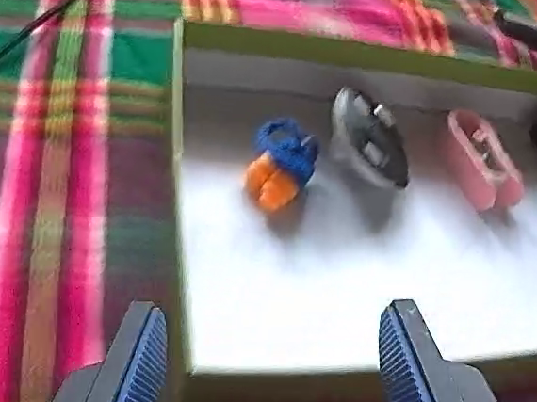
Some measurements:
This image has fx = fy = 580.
For a narrow frame that holds only half the photo, right or left, which half should go in so the pink clip is excluded?
Left.

Which border of the image, right or left, is farther from the pink clip?
Left.

